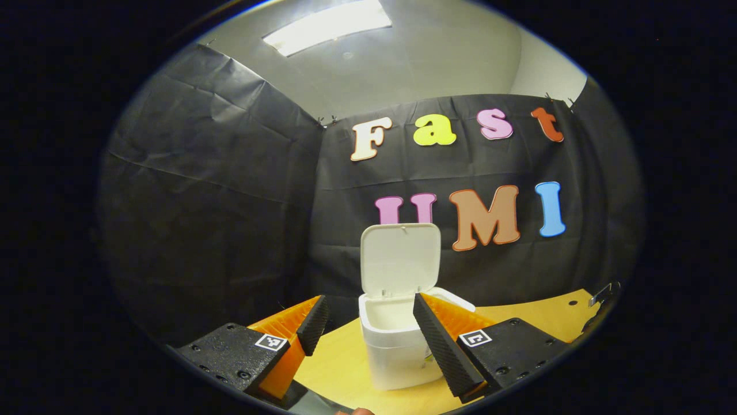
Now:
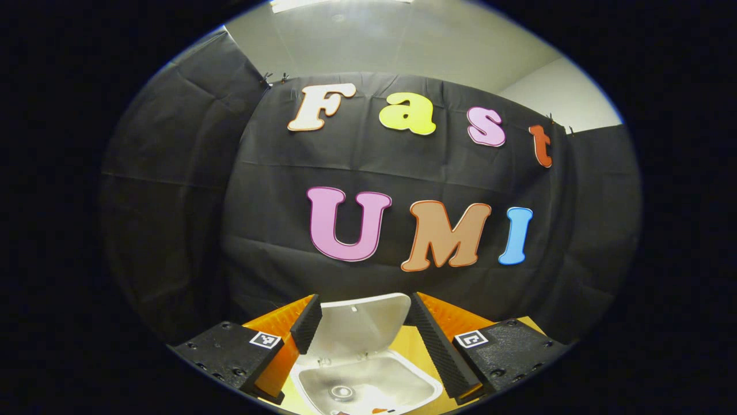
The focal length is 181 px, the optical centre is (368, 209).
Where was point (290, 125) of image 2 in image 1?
[352, 157]
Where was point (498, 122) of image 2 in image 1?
[503, 117]
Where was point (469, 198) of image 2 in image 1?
[497, 183]
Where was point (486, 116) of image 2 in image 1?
[492, 115]
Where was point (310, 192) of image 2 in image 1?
[377, 203]
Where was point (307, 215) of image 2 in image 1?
[377, 220]
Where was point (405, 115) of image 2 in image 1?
[432, 133]
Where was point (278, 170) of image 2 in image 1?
[351, 190]
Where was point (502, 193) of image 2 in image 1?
[524, 173]
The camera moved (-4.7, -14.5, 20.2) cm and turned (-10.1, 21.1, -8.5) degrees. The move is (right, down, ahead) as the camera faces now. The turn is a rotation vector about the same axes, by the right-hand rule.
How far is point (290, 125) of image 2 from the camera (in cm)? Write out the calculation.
In image 1: (352, 157)
Lens distortion: too large to triangulate
Estimated depth ≈ 65.8 cm
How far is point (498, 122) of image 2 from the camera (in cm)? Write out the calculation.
In image 1: (503, 117)
Lens distortion: too large to triangulate
Estimated depth ≈ 55.8 cm
